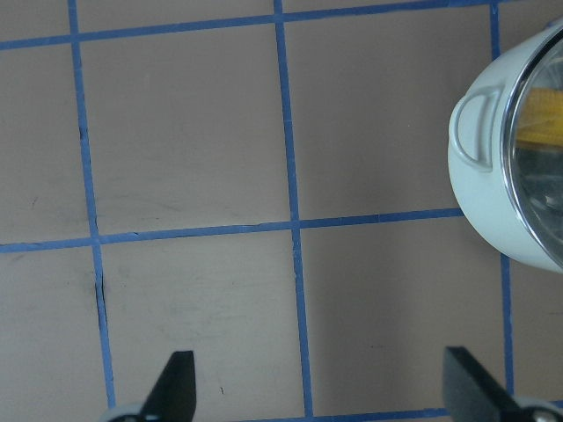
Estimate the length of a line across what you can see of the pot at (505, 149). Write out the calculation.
True span ≈ 19.2 cm
Edge pixels: (505, 53), (505, 253)
Span in the image = 253 - 53 = 200 px
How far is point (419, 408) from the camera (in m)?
0.483
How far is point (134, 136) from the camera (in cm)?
47.6
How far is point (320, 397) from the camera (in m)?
0.487
